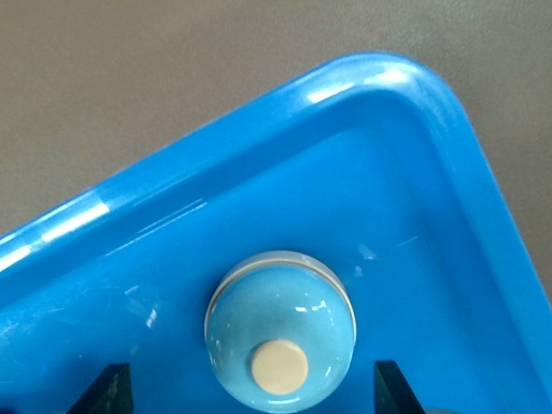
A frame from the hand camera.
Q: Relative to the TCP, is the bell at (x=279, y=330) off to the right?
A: Yep.
